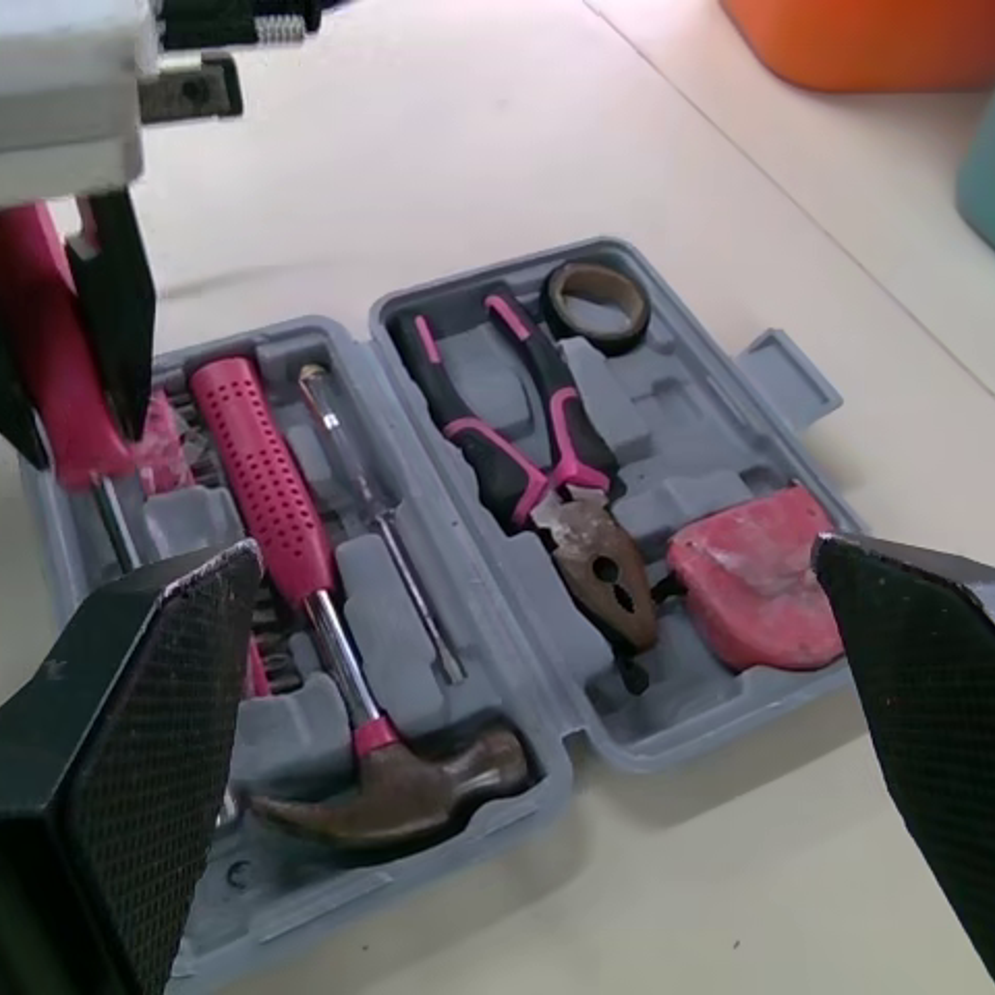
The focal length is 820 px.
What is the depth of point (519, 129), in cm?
41.2
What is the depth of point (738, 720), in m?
0.23
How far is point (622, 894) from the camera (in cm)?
21.9
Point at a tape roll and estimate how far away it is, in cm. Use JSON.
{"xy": [600, 301], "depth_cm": 33.7}
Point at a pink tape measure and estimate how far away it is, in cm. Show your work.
Pixel: (753, 573)
Opposite edges: (736, 505), (793, 671)
Apparent span = √((793 - 736)² + (671 - 505)²) = 176 px
Actual span ≈ 5.8 cm
Distance from the camera = focal length · actual span / apparent span = 820 · 5.8 / 176 = 27.0 cm
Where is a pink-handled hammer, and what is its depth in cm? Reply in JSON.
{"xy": [392, 778], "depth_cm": 22.0}
